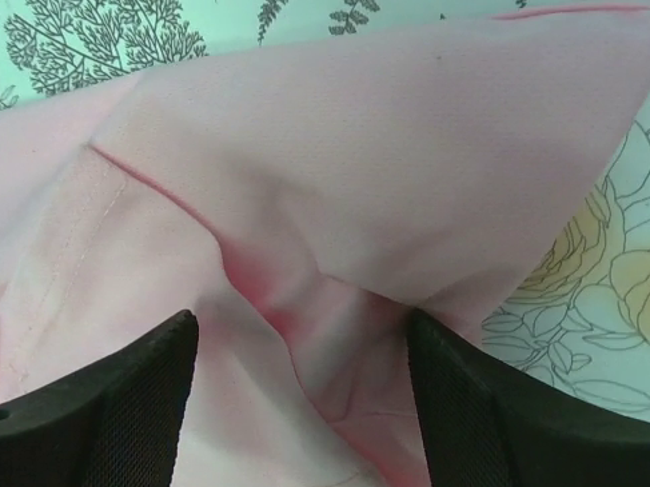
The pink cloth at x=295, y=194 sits four centimetres from the gripper's fingertips.
